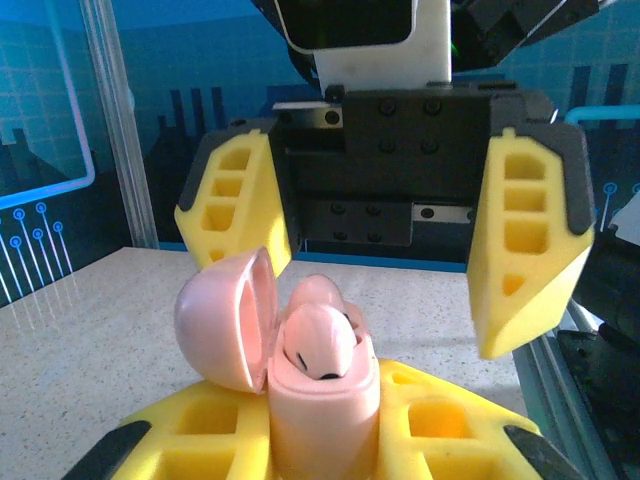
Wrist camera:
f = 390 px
<question>Report the depth value at the pale-pink pebble-shaped case at x=230, y=329. I need it in cm.</question>
<answer>6.3 cm</answer>
<question>width of the earbud at x=321, y=342? I need it in cm.</question>
<answer>1.3 cm</answer>
<question>Let me know the depth of the earbud at x=321, y=342. I need it in cm.</question>
<answer>6.6 cm</answer>
